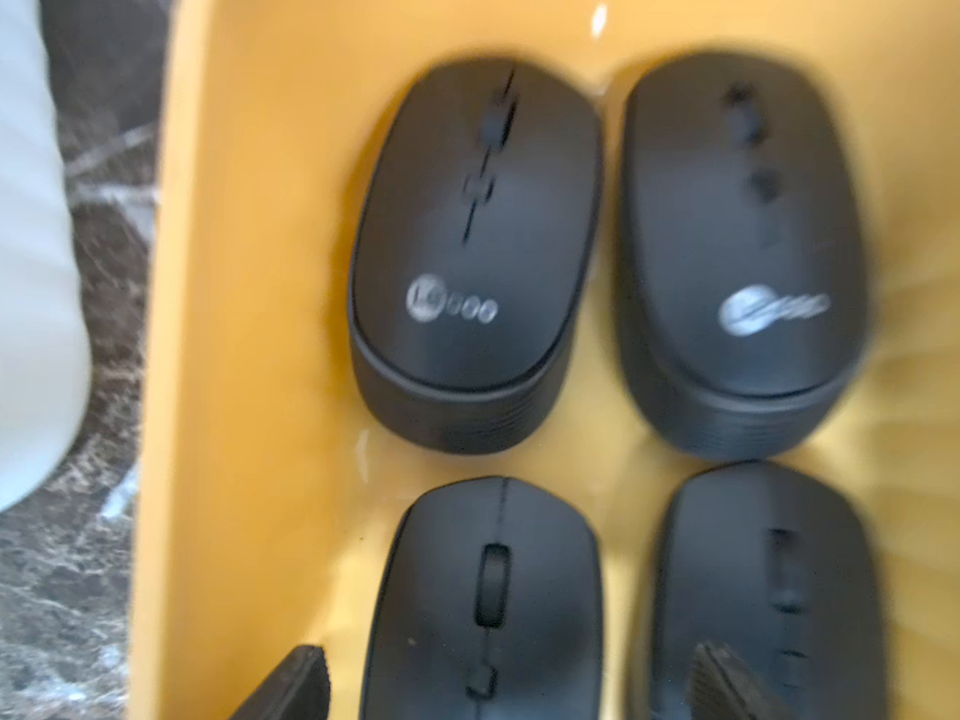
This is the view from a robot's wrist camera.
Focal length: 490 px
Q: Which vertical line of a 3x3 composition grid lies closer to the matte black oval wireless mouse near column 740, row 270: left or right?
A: right
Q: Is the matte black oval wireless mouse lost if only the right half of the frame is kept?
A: no
